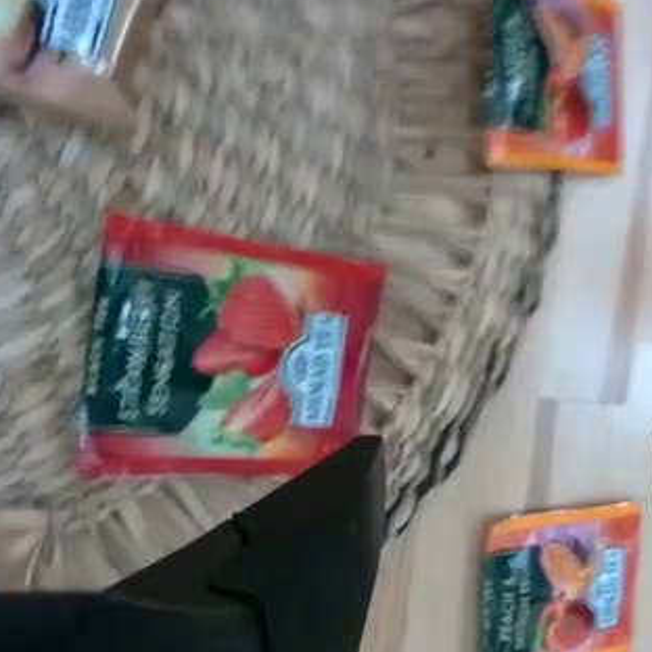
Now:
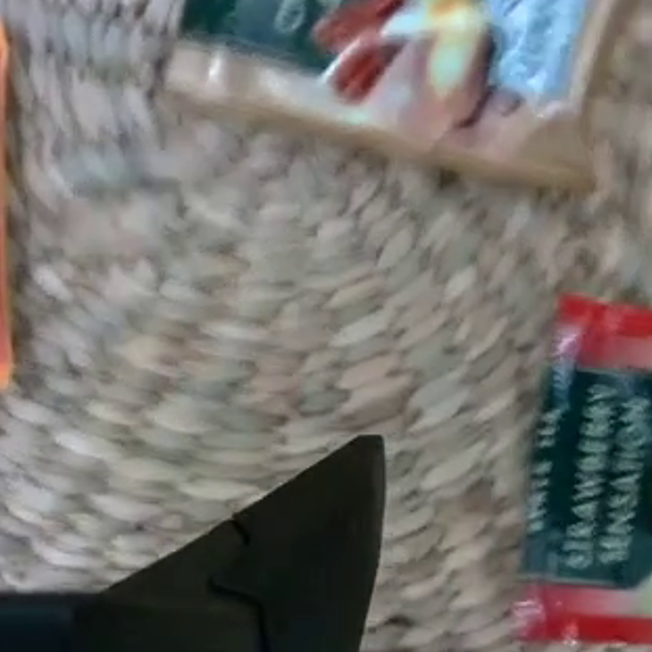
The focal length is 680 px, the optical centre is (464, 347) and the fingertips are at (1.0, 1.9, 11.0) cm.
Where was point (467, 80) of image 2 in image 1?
[17, 33]
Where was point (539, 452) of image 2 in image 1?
[93, 332]
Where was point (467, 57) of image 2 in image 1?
[15, 14]
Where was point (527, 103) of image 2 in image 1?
[72, 60]
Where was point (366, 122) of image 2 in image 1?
out of view
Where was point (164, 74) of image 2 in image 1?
out of view
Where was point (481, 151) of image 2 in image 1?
[35, 90]
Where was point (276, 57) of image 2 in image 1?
out of view
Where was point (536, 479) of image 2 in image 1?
[92, 353]
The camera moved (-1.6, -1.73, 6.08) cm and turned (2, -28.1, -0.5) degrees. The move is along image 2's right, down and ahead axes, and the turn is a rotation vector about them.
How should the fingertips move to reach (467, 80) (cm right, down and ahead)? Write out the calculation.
In image 1: (17, 33)
Lens distortion: too large to triangulate
Estimated depth ≈ 11.4 cm
Right of the camera = (x − centre x) × depth / focal length = (467 − 464) × 11.4 / 680 = 0.1 cm
Down from the camera = (y − centre y) × depth / focal length = (80 − 347) × 11.4 / 680 = -4.5 cm
From the fingertips = (right, down, depth) − fingertips = (0.1, -4.5, 11.4) − (1.0, 1.9, 11.0) = (-0.9, -6.4, 0.4) cm
Between the fingers? no
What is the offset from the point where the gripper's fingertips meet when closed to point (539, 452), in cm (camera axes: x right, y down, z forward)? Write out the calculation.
In image 1: (93, 332)
Lens distortion: small
Corrected for the turn = (93, 332) rotated by (-2, 28.1, 0.5) degrees = (458, 355)
Shift in y = 355 − 452 = -97 px
Pixels from centre = 355 − 347 = 8 px
Depth = (focal length × move down − pixels from centre × move ahead) / shift = (680 × (-1.73) − 8 × 6.08) / (-97) = (-1176.4 − 48.64) / (-97) = -1225.04 / (-97) = 12.6 cm
Right of the camera = (x − centre x) × depth / focal length = (539 − 464) × 12.6 / 680 = 1.4 cm
Down from the camera = (y − centre y) × depth / focal length = (452 − 347) × 12.6 / 680 = 1.9 cm
From the fingertips = (right, down, depth) − fingertips = (1.4, 1.9, 12.6) − (1.0, 1.9, 11.0) = (0.4, 0.0, 1.6) cm
Between the fingers? no
